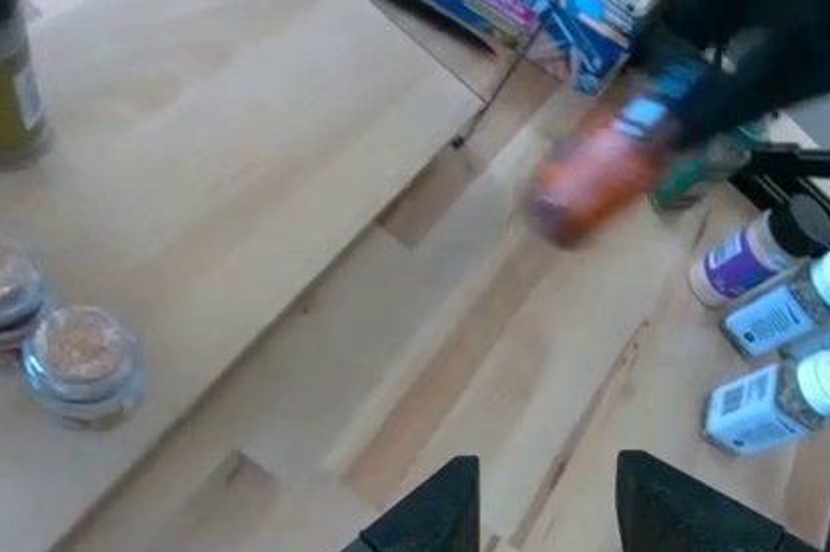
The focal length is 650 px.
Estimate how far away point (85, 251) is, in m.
0.314
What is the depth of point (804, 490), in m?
0.544
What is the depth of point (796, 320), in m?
0.514
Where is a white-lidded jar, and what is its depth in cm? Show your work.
Position in the image: (822, 292)
Edges: (783, 284), (809, 331)
Size in the image = sqrt((809 - 783)**2 + (331 - 284)**2) = 54 px
Physical size ~ 4.3 cm
Depth = focal length * physical size / size in the image = 650 * 4.3 / 54 = 51.8 cm
